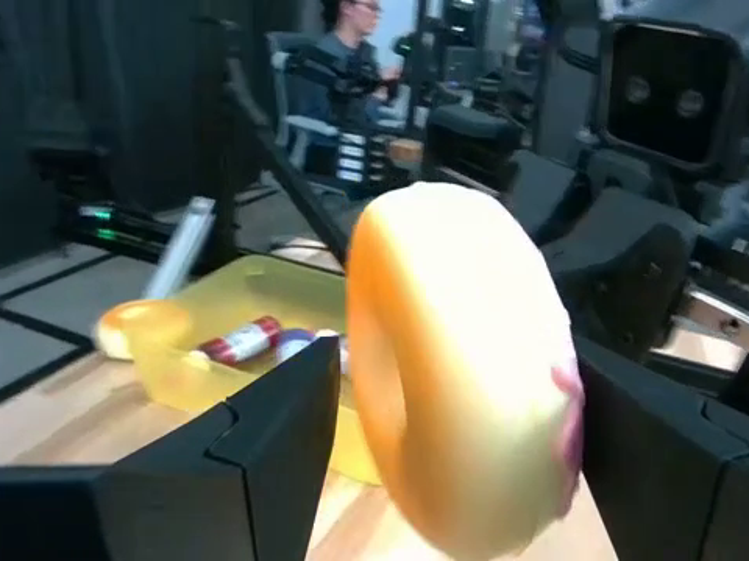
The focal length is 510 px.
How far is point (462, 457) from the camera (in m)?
0.081
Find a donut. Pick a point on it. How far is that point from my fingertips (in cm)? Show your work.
Where the fingertips would meet: pixel (461, 363), depth ≈ 10.9 cm
Donut: pixel (161, 314), depth ≈ 45.0 cm
Ahead = object depth - fingertip depth = 45.0 - 10.9 = 34.1 cm
Right of the fingertips ≈ -23.5 cm
Down from the fingertips ≈ 1.5 cm
Distance = √(ahead² + right² + down²) = √(34.1² + (-23.5)² + 1.5²) = 41.4 cm
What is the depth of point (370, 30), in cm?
178.2
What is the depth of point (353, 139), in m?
1.742
